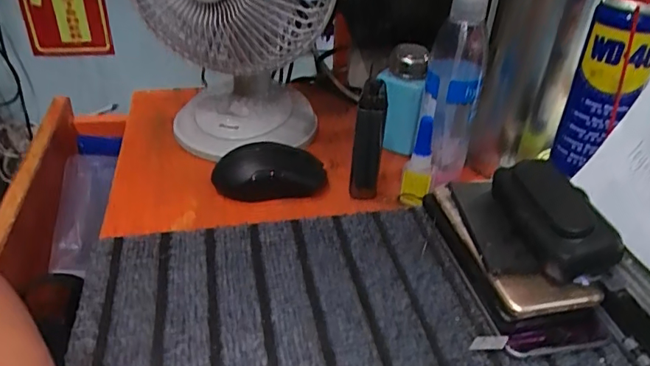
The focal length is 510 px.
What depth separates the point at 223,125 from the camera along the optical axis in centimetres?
56.7

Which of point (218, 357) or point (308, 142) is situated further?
point (308, 142)

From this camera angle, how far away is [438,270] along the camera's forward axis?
1.312 ft

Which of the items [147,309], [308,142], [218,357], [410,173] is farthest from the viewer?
[308,142]

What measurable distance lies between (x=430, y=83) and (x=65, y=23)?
124.8cm

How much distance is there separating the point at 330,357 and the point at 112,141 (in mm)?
456

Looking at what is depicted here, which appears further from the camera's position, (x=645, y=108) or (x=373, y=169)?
(x=373, y=169)

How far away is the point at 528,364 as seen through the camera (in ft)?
1.072

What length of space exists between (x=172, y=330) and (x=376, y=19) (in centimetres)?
43.4

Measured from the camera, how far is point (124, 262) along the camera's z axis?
392mm

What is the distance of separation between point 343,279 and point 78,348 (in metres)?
0.184

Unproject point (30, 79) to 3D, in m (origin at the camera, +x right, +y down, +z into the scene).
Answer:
(-0.730, -0.257, 1.261)

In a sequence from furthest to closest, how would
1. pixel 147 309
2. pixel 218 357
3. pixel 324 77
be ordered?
pixel 324 77 > pixel 147 309 > pixel 218 357

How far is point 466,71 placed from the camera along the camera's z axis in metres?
0.451

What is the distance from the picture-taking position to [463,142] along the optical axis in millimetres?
483

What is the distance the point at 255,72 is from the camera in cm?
53.8

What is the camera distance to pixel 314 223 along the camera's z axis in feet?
1.452

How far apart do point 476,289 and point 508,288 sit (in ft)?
0.071

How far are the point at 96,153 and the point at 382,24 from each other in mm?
394

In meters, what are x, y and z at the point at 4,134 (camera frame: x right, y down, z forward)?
(-0.860, -0.130, 1.367)

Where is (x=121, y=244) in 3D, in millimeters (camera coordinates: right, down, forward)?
(-163, 49, 409)

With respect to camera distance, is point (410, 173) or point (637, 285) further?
point (410, 173)

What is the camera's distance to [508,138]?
518 millimetres
